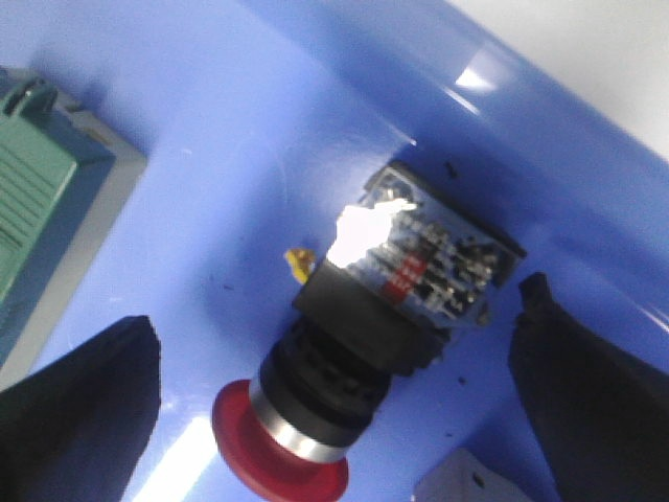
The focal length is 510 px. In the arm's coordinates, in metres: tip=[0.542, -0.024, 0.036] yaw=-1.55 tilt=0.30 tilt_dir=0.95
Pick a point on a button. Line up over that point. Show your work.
Button: at (366, 335)
Where the gripper would land: (333, 376)
Offset right in the picture ≈ 0.008 m
Offset up in the picture ≈ 0.015 m
Picture right, in the arm's axes = (cos(yaw), sin(yaw)) = (cos(-1.55), sin(-1.55)) = (0.021, -1.000)
Picture up, in the arm's axes = (-sin(yaw), cos(yaw)) = (1.000, 0.021)
Move = offset right × picture right + offset up × picture up = 0.008 × (0.021, -1.000) + 0.015 × (1.000, 0.021) = (0.015, -0.008) m
New position = tip + move = (0.542, -0.024) + (0.015, -0.008) = (0.557, -0.032) m
Distance to move = √(0.015² + (-0.008)²) = 0.017 m
Lined up to begin with (within 0.02 m)? 0.017 < 0.02, so yes
